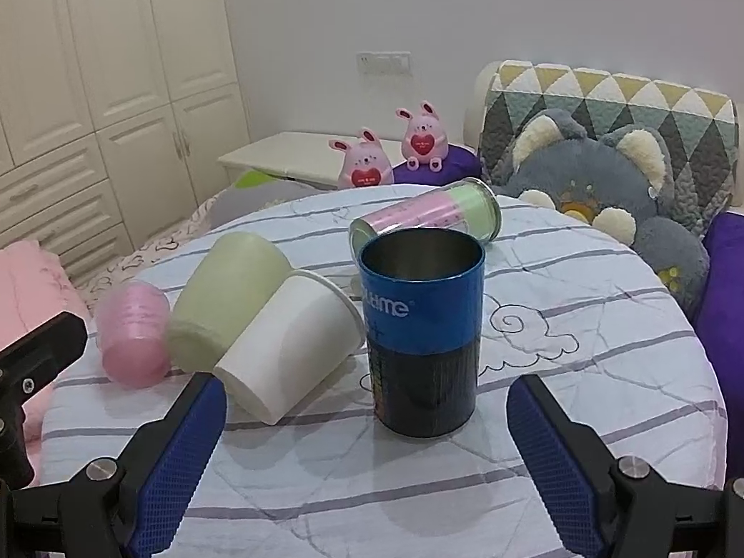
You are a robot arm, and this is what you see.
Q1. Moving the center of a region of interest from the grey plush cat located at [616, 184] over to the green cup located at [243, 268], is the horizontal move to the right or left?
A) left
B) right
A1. A

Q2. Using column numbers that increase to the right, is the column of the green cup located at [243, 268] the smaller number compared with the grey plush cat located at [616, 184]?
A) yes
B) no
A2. A

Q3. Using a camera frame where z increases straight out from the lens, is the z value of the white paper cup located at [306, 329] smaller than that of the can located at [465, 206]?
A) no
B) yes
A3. B

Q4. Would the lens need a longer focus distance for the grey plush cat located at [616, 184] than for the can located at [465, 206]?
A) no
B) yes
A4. B

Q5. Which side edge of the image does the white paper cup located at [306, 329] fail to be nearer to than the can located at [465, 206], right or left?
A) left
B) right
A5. B

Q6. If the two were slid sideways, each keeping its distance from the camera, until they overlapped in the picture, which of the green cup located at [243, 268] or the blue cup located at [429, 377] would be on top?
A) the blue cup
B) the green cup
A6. A

